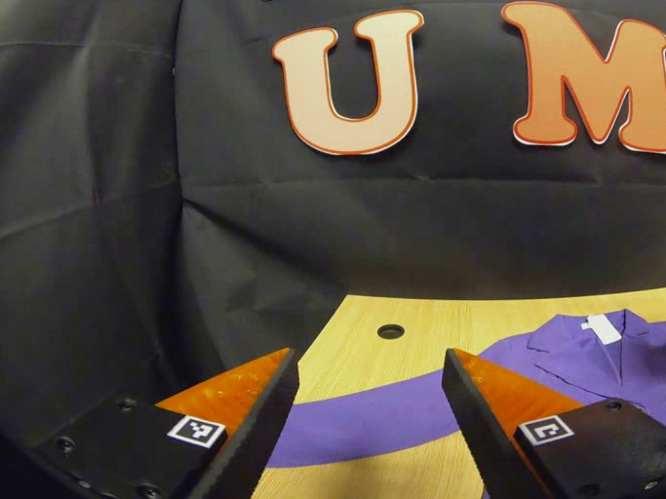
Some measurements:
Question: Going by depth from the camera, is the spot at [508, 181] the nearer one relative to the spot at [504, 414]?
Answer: No

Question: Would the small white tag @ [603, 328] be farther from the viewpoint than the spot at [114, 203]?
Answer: No

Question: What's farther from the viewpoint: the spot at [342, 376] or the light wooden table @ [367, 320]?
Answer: The light wooden table @ [367, 320]

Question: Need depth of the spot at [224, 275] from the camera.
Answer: 87.2 cm

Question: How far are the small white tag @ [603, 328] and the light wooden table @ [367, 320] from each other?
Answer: 54.2 cm

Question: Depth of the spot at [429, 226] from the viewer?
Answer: 64.4 cm

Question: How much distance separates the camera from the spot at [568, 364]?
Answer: 40.6 cm

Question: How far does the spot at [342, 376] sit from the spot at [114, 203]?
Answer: 64.7 cm

